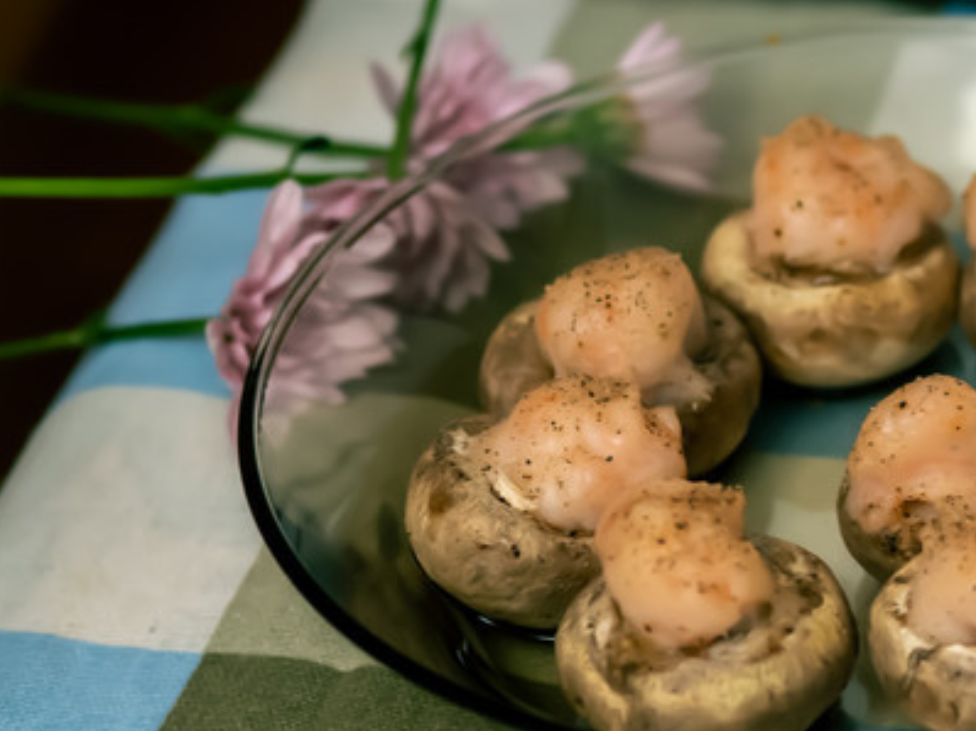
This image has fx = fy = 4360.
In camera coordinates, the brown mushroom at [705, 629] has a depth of 70 cm.
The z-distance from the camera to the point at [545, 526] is 74 cm.
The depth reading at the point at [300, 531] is 75 cm.
